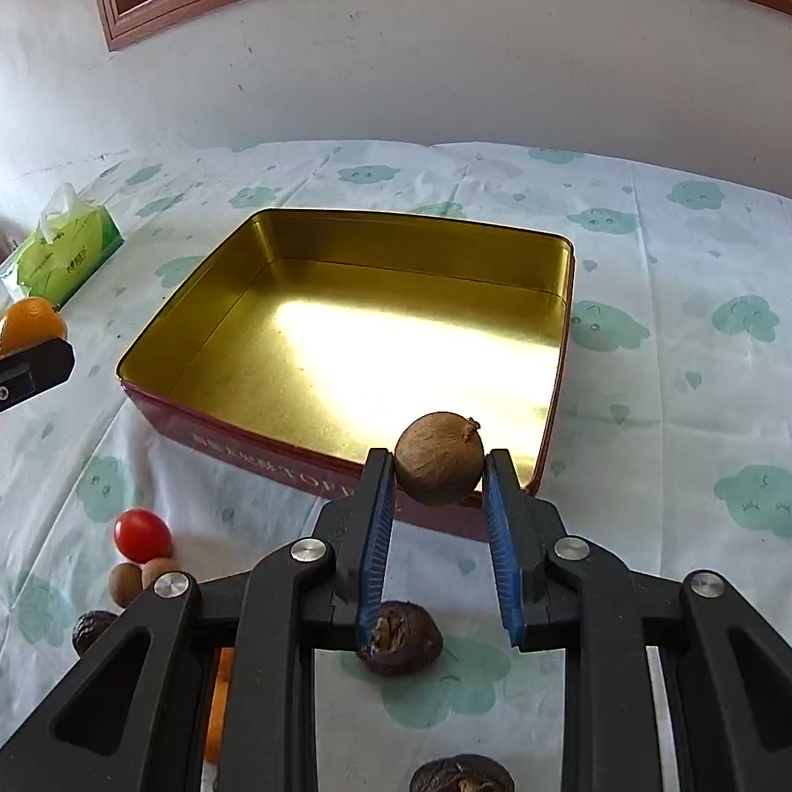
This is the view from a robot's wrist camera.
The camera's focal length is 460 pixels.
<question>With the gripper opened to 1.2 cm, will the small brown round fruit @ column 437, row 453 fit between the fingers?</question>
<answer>No.</answer>
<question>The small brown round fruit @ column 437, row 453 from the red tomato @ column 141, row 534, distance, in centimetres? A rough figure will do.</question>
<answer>They're about 17 cm apart.</answer>
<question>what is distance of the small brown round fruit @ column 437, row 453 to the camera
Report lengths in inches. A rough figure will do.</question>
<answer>Depth: 4 in.</answer>
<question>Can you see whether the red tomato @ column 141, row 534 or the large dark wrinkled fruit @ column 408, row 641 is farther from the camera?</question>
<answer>I'd go with the red tomato.</answer>
